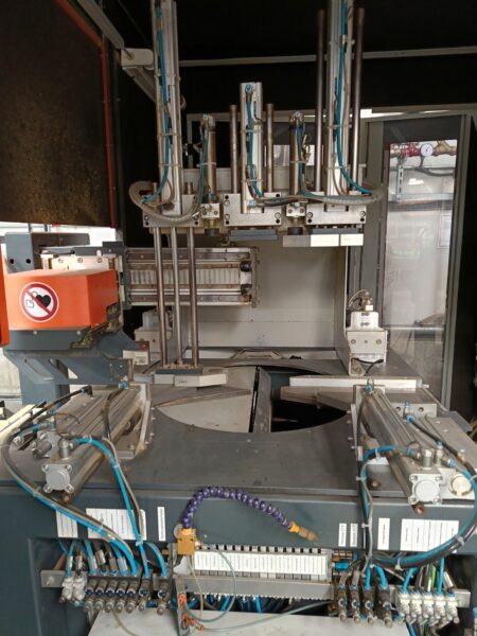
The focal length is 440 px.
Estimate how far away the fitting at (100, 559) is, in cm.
106.7
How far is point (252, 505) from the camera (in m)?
0.896
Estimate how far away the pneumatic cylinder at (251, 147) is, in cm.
113.1
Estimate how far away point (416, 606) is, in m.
0.996
